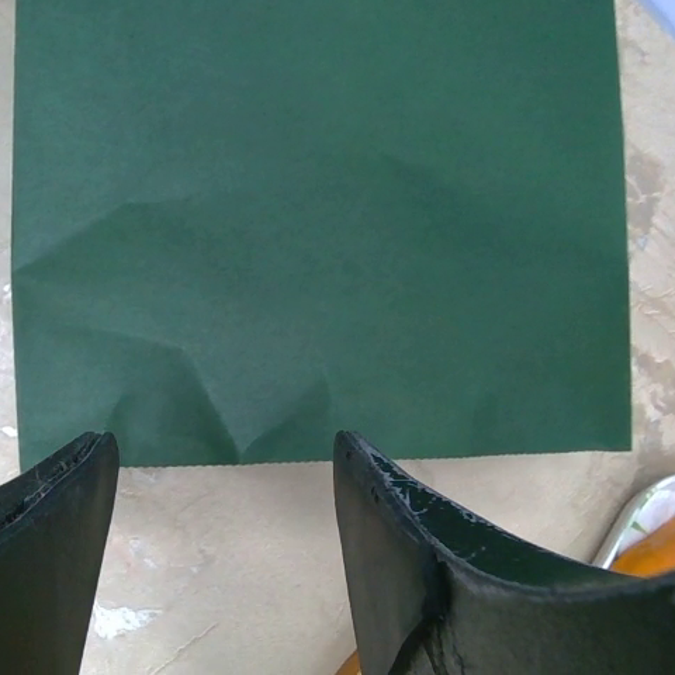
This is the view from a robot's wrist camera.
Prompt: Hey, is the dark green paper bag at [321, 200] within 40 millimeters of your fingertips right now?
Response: No.

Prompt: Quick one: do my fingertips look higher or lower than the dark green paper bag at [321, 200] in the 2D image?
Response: Lower.

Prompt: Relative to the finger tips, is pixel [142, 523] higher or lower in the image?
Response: Lower.

